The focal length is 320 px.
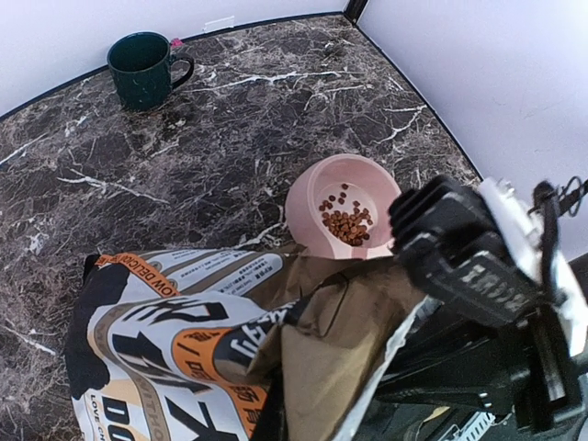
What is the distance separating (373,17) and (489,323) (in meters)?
0.769

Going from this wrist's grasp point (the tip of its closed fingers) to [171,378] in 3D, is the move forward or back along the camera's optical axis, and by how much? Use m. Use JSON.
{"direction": "forward", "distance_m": 0.043}

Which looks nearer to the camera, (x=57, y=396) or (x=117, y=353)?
(x=117, y=353)

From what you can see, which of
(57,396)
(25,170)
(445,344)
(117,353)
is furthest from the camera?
(25,170)

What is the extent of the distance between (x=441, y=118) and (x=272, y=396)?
2.323ft

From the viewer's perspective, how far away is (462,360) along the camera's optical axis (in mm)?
113

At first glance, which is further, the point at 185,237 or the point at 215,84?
the point at 215,84

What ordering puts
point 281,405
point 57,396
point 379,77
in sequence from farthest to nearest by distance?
1. point 379,77
2. point 57,396
3. point 281,405

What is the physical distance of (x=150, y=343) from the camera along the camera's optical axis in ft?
0.450

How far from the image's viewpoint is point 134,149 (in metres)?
0.393

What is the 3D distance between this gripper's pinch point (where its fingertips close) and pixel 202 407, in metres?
0.067

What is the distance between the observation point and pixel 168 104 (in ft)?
1.406

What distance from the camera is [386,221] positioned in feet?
1.363

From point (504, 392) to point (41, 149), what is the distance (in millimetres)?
553

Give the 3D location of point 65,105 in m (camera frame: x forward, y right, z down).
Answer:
(0.389, -0.346, -0.183)

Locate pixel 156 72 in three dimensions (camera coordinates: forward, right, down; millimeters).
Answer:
(357, -169, -195)

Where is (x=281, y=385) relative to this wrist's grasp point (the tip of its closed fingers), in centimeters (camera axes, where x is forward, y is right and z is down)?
(-0.8, -0.4, -0.6)

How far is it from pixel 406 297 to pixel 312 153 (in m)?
0.380

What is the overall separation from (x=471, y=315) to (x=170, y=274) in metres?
0.183

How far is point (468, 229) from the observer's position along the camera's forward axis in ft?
0.229

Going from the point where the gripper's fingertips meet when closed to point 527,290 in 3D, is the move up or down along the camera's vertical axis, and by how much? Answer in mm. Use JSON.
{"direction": "up", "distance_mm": 35}

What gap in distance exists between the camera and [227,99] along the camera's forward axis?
0.454 m

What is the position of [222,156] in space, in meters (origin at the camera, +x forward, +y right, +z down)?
(0.419, -0.086, -0.088)

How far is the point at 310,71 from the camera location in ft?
1.699

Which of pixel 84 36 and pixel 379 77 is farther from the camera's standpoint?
pixel 379 77

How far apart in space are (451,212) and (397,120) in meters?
0.513

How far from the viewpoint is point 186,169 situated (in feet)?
1.315
